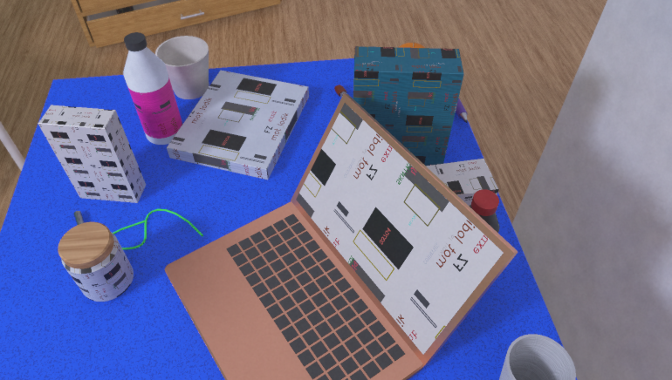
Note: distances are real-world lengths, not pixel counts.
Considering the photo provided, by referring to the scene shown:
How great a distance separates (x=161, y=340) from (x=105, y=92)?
1.734 ft

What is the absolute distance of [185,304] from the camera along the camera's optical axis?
0.701m

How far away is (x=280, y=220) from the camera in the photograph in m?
0.791

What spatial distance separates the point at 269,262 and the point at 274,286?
3.9cm

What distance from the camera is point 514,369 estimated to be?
63.4 cm

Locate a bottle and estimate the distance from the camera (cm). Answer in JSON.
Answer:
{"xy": [151, 91], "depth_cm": 82.2}

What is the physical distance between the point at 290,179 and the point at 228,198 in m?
0.102

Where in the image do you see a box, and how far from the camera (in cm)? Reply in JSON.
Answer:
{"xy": [93, 152], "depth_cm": 74.5}

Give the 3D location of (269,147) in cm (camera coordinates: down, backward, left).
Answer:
(-6.9, -86.8, 10.9)

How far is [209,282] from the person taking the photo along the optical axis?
2.370ft

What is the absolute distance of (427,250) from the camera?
638 millimetres

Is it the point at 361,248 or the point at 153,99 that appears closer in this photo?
the point at 361,248

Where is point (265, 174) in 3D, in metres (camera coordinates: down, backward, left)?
(-0.024, -0.848, 0.111)

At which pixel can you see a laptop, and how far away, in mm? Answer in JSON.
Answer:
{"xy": [342, 272], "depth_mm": 734}

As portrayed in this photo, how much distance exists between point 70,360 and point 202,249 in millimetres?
209

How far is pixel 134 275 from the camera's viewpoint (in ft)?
2.436

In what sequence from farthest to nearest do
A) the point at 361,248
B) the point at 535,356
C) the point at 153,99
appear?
the point at 153,99, the point at 361,248, the point at 535,356

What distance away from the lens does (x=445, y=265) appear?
24.42 inches

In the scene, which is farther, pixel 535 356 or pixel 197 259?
pixel 197 259

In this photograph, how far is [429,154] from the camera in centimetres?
83.8
